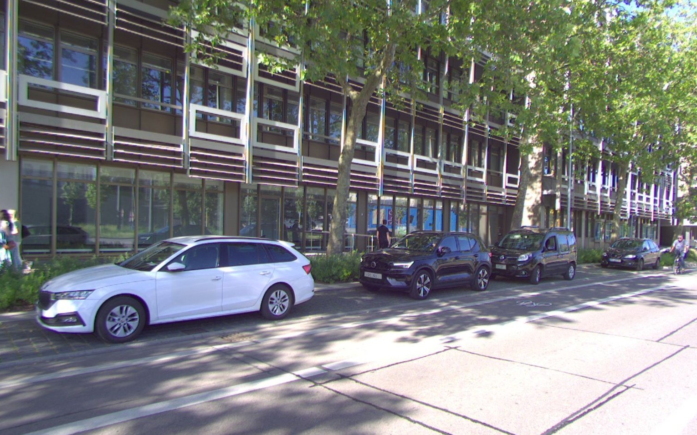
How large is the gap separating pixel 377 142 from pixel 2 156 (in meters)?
14.9

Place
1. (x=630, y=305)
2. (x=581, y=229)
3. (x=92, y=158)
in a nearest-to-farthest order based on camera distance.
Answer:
(x=630, y=305) < (x=92, y=158) < (x=581, y=229)

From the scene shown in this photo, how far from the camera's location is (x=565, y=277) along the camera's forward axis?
55.0ft

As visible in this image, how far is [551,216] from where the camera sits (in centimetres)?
3269

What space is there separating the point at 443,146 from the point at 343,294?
1966cm

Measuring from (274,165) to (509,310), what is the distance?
1261 centimetres

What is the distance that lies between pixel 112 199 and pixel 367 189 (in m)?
13.0

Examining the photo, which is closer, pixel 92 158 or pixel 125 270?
pixel 125 270

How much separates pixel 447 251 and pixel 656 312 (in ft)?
14.7

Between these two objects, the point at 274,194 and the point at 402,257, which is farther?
the point at 274,194

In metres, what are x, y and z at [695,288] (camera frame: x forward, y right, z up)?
(14.07, 10.54, -2.10)

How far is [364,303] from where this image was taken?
10.0 metres

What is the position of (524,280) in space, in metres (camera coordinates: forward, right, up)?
(15.05, 5.79, -2.02)

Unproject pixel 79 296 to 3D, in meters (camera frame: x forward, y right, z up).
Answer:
(6.09, -3.73, -1.05)

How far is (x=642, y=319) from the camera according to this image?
8661 mm

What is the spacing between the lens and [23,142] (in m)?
13.3

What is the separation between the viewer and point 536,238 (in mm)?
17893

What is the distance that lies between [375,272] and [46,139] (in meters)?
10.2

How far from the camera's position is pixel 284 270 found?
8.22 metres

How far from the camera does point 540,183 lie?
104 feet

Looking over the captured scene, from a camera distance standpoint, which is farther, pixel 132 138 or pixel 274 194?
pixel 274 194

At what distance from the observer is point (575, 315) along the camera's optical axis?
352 inches

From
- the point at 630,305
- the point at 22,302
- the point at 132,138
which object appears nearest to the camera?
the point at 22,302
